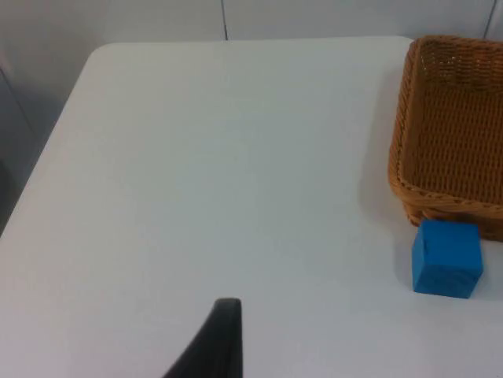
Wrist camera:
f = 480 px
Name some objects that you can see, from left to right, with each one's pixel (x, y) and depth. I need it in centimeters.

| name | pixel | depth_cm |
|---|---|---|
| brown wicker basket | [446, 157] | 55.3 |
| blue cube | [446, 260] | 41.7 |

